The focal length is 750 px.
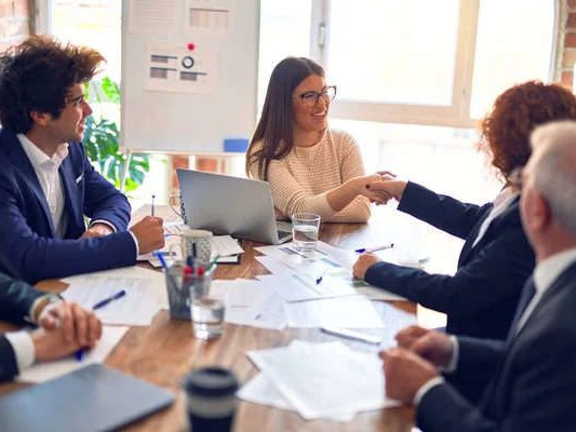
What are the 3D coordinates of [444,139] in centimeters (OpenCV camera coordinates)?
(84, -41, 404)

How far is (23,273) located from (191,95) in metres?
1.72

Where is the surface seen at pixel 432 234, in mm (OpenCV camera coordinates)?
(785, 103, 4088)

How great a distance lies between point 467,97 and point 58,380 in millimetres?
2747

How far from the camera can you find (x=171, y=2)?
3285mm

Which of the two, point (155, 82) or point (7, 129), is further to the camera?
point (155, 82)

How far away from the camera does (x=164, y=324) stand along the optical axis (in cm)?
152

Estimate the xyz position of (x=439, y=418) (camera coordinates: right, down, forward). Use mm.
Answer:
(238, 319, 1187)

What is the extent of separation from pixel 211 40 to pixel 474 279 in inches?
80.6

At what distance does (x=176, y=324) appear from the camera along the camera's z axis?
152 centimetres

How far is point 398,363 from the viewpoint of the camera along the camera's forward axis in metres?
1.27

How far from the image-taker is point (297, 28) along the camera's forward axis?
144 inches

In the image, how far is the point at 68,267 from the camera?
179 centimetres

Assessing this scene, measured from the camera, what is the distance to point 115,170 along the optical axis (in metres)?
3.67

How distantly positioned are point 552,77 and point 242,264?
211 centimetres

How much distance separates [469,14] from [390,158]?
92 centimetres

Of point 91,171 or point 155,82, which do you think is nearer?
point 91,171

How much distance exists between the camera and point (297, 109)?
8.78 feet

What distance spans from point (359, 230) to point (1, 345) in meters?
1.34

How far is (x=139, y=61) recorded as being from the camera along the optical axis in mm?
3333

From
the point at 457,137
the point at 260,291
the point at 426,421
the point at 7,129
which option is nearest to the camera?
the point at 426,421

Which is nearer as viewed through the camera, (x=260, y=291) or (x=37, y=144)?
(x=260, y=291)

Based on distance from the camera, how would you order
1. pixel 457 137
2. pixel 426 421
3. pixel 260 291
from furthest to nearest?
pixel 457 137, pixel 260 291, pixel 426 421
